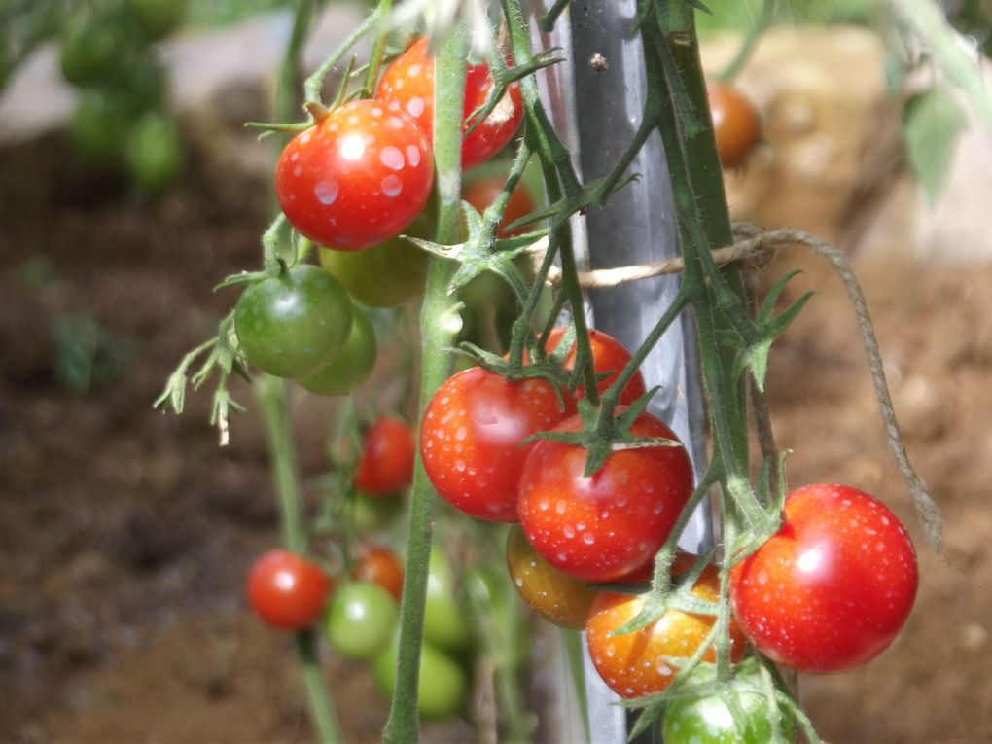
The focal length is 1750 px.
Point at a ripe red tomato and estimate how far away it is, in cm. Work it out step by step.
Pixel: (828, 582)
Endpoints: (767, 655), (885, 506)
Span in pixels = √((885 − 767)² + (655 − 506)²) = 190 px
True span ≈ 3.3 cm
Depth = focal length × true span ÷ span in pixels = 1750 × 3.3 ÷ 190 = 30.4 cm
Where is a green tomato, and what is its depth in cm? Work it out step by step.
Pixel: (294, 321)
Endpoints: (241, 348), (347, 293)
Span in pixels = √((347 − 241)² + (348 − 293)²) = 119 px
True span ≈ 2.4 cm
Depth = focal length × true span ÷ span in pixels = 1750 × 2.4 ÷ 119 = 35.3 cm
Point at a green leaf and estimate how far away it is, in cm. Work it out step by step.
Pixel: (933, 137)
Endpoints: (930, 202), (935, 86)
Span in pixels = √((935 − 930)² + (202 − 86)²) = 116 px
True span ≈ 3.6 cm
Depth = focal length × true span ÷ span in pixels = 1750 × 3.6 ÷ 116 = 54.3 cm
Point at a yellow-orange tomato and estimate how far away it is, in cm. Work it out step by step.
Pixel: (655, 640)
Endpoints: (593, 661), (732, 618)
Span in pixels = √((732 − 593)² + (661 − 618)²) = 145 px
True span ≈ 2.7 cm
Depth = focal length × true span ÷ span in pixels = 1750 × 2.7 ÷ 145 = 32.6 cm
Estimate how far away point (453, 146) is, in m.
0.334
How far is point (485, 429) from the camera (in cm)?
32.5
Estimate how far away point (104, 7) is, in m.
0.719
